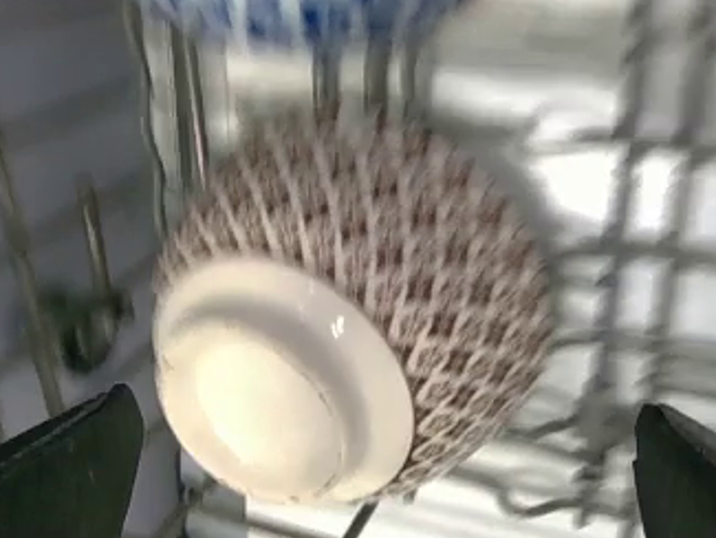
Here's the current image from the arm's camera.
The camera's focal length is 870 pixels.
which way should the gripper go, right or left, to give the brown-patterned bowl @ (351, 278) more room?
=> Right.
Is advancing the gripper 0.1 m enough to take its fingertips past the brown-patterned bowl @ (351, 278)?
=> Yes.
